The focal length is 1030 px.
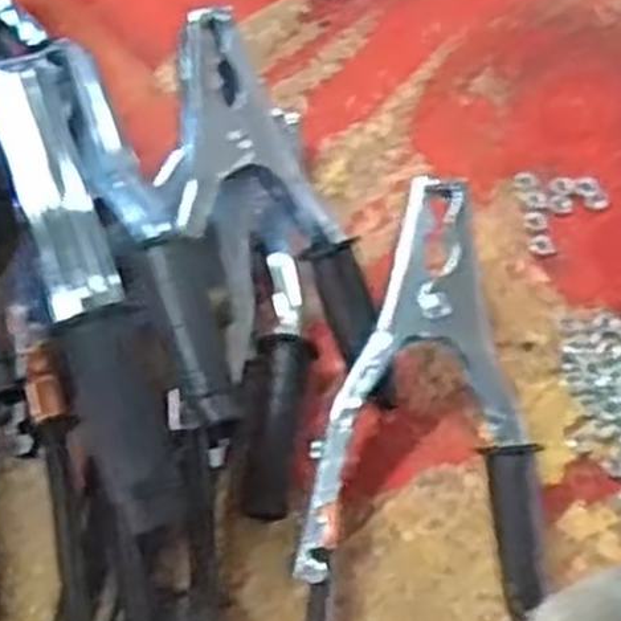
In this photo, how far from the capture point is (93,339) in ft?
0.915

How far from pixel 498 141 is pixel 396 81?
0.162 feet

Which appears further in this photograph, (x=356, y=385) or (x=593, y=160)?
(x=593, y=160)

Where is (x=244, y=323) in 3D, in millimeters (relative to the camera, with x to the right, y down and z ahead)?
(-23, 4, 356)

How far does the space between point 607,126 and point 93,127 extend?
8.51 inches

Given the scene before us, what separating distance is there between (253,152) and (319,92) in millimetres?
95

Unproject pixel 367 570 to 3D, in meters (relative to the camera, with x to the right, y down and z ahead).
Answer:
(0.019, 0.087, 0.352)

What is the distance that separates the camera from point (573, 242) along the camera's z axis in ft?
1.329

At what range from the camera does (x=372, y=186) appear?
411 millimetres

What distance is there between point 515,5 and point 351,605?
0.854 ft

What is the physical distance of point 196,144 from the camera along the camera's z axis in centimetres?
33.6

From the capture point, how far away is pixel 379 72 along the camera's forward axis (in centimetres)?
43.2

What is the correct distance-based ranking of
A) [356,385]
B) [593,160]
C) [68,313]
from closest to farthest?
[68,313] → [356,385] → [593,160]

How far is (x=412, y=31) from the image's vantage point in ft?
1.440

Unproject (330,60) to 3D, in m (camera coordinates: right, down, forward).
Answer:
(0.008, -0.106, 0.433)

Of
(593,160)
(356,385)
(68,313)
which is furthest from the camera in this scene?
(593,160)

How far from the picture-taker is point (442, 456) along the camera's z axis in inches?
14.58

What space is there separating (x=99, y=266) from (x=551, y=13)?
0.256m

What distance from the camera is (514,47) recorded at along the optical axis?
438mm

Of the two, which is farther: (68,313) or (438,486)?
(438,486)

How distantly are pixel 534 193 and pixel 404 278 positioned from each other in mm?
95

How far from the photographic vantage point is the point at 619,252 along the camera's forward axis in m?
0.406
